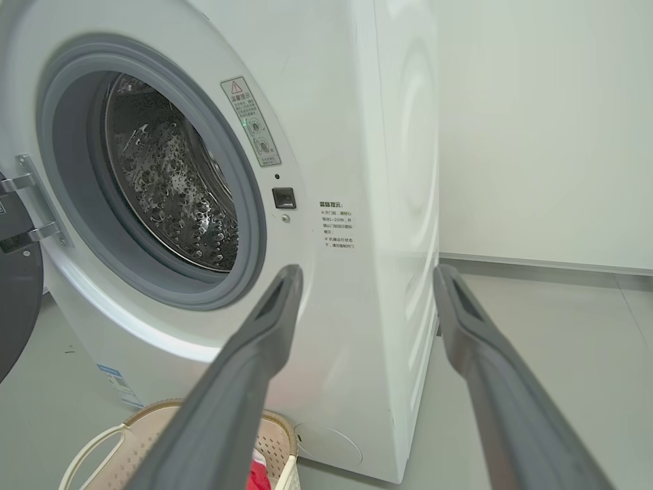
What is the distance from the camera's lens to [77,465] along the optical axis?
41.6 centimetres

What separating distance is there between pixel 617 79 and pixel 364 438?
2.630ft

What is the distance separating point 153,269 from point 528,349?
2.384 feet

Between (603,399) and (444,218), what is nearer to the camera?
(603,399)

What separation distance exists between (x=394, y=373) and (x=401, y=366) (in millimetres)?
41

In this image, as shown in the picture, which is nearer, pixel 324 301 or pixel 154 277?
pixel 324 301

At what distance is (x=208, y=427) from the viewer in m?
0.06

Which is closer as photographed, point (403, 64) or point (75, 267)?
point (403, 64)

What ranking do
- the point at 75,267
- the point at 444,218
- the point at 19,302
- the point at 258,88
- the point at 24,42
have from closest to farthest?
the point at 258,88 < the point at 24,42 < the point at 19,302 < the point at 75,267 < the point at 444,218

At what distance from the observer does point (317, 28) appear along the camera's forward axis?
0.24 meters

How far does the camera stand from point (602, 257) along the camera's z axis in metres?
0.76

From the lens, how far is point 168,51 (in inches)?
12.03

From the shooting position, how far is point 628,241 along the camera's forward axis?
71.8cm

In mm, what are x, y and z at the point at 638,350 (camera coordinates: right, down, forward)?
(642, 215, 609)

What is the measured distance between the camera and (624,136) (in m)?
0.64

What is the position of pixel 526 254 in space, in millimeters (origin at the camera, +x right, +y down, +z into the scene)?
(520, 21, 830)

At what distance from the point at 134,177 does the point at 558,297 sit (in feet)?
3.18

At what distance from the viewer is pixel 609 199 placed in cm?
70.3

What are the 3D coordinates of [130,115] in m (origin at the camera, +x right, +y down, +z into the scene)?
(-0.298, -0.196, 0.534)

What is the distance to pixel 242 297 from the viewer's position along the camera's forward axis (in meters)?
0.41

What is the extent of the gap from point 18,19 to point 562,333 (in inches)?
39.26

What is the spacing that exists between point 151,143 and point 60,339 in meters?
0.69

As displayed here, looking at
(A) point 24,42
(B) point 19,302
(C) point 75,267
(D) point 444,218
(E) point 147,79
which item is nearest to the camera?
(E) point 147,79
